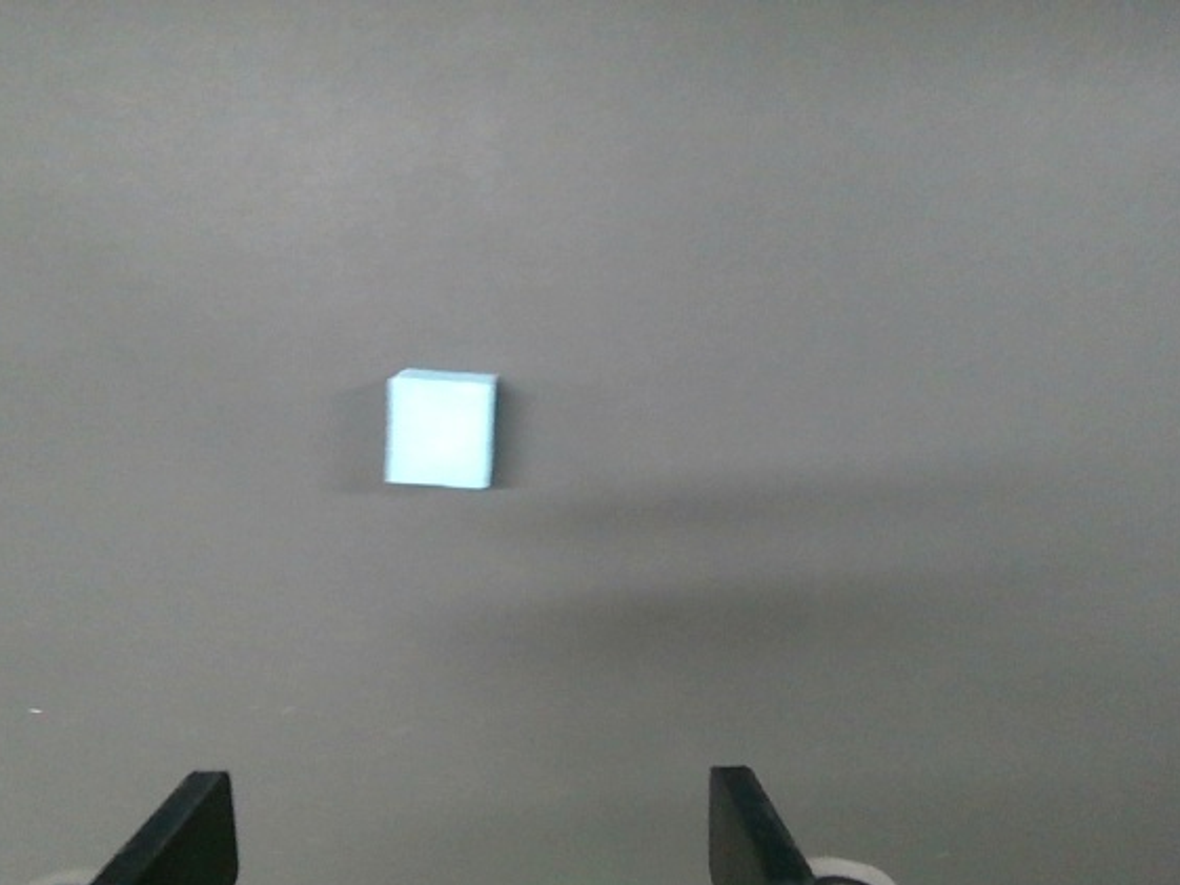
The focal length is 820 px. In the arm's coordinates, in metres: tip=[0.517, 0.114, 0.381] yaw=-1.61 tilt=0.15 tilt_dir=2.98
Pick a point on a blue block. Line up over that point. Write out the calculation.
Blue block: at (442, 410)
Spot straight below the gripper: (520, 470)
Offset right in the picture: about -0.043 m
Offset up in the picture: about 0.046 m
Picture right, in the arm's axes = (cos(yaw), sin(yaw)) = (cos(-1.61), sin(-1.61)) = (-0.039, -0.999)
Picture up, in the arm's axes = (-sin(yaw), cos(yaw)) = (0.999, -0.039)
Move = offset right * picture right + offset up * picture up = -0.043 * (-0.039, -0.999) + 0.046 * (0.999, -0.039) = (0.048, 0.041) m
Target = tip + move = (0.517, 0.114) + (0.048, 0.041) = (0.565, 0.155) m
Length of the move = sqrt(0.048^2 + 0.041^2) = 0.063 m
Already lined up (within 0.02 m)? 0.063 >= 0.02, so no
